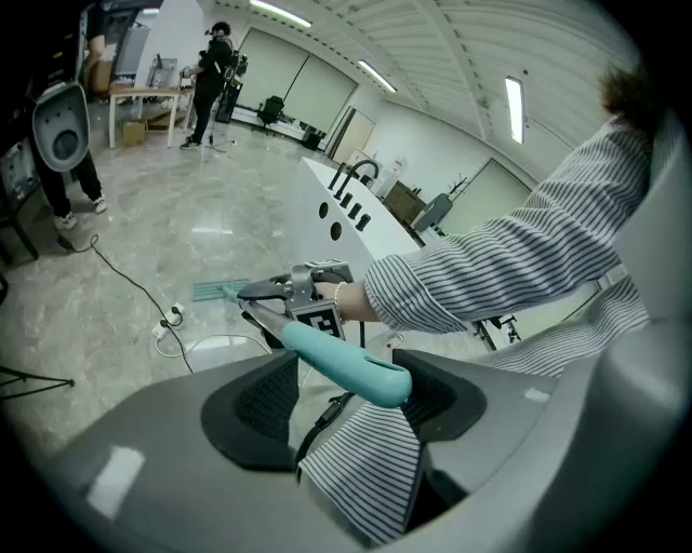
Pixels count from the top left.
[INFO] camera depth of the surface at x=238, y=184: 1.40 meters
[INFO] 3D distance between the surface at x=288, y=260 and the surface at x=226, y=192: 0.96 meters
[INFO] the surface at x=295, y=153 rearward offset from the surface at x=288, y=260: 1.85 meters
